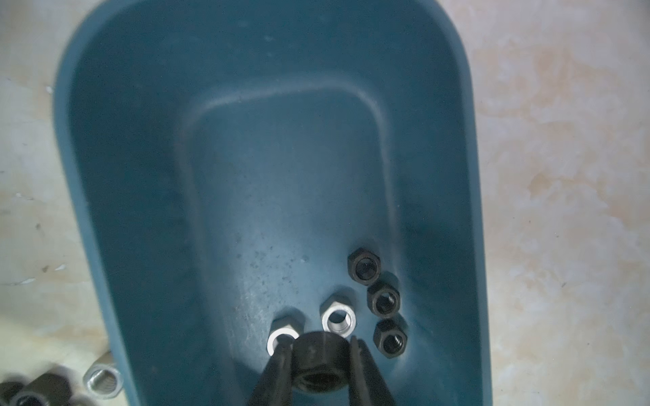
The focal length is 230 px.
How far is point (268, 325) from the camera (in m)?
0.166
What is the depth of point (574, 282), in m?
0.187
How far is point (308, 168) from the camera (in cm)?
15.7
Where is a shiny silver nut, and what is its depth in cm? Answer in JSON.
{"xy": [285, 327], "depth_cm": 15.7}
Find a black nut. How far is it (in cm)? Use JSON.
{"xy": [384, 300], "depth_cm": 16.7}
